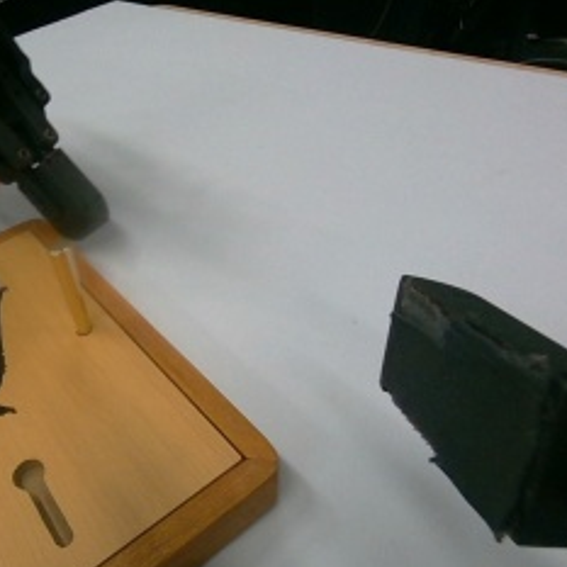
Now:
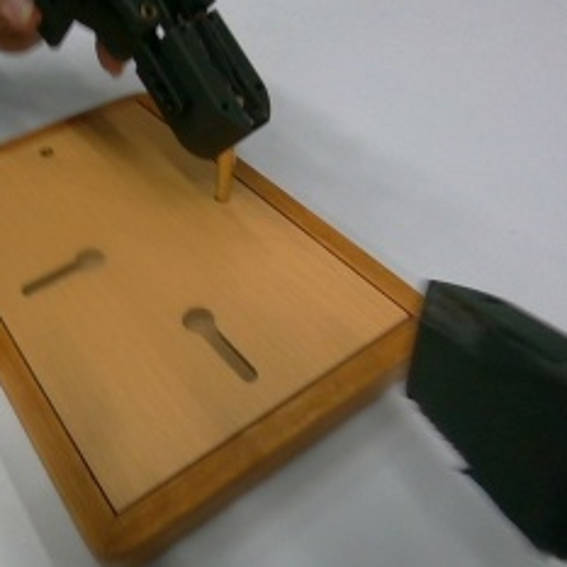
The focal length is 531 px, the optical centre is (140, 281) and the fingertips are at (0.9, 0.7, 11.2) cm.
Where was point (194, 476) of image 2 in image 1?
out of view
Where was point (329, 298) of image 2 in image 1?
[164, 440]
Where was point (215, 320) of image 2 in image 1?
[45, 473]
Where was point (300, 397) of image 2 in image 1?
[112, 563]
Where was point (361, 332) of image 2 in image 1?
[188, 481]
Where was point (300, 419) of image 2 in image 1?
out of view
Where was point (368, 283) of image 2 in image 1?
[206, 420]
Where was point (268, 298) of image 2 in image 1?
[103, 443]
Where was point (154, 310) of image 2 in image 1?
out of view
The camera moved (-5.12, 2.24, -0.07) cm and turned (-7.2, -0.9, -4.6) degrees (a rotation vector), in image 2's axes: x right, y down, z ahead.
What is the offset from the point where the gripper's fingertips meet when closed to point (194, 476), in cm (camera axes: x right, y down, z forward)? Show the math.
Match in image 1: out of view, so can't triangulate
Depth ≈ 13.0 cm
Right of the camera = (x - centre x) · depth / focal length = (194 - 140) · 13.0 / 531 = 1.3 cm
Down from the camera = (y - centre y) · depth / focal length = (476 - 281) · 13.0 / 531 = 4.8 cm
Offset = (right, down, depth) - fingertips = (1.3, 4.8, 13.0) - (0.9, 0.7, 11.2) = (0.4, 4.1, 1.8) cm
Is that point where the fingertips would close? no
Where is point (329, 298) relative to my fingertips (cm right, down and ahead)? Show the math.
Match in image 1: (164, 440)
Lens distortion: small
With the camera's turn undone = (164, 440) rotated by (7.2, 0.9, 4.6) degrees = (162, 371)
Shift in x = 162 - 329 = -167 px
Pixels from centre = 162 - 140 = 22 px
Depth = (focal length · move right - pixels from centre · move ahead) / shift = (531 · (-5.12) - 22 · (-0.07)) / (-167) = (-2718.72 - (-1.54)) / (-167) = -2717.18 / (-167) = 16.3 cm
Right of the camera = (x - centre x) · depth / focal length = (329 - 140) · 16.3 / 531 = 5.8 cm
Down from the camera = (y - centre y) · depth / focal length = (298 - 281) · 16.3 / 531 = 0.5 cm
Offset = (right, down, depth) - fingertips = (5.8, 0.5, 16.3) - (0.9, 0.7, 11.2) = (4.9, -0.2, 5.1) cm
Is that point where the fingertips would close? no
